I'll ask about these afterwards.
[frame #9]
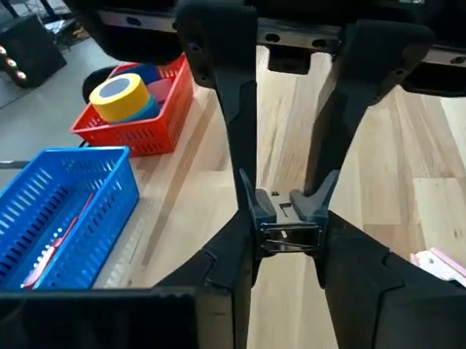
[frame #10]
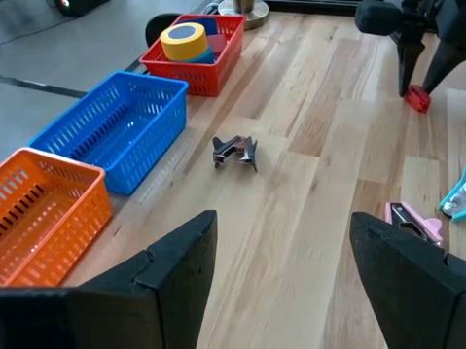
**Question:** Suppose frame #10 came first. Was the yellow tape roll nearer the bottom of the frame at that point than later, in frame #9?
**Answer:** no

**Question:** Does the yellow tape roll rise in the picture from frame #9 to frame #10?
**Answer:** yes

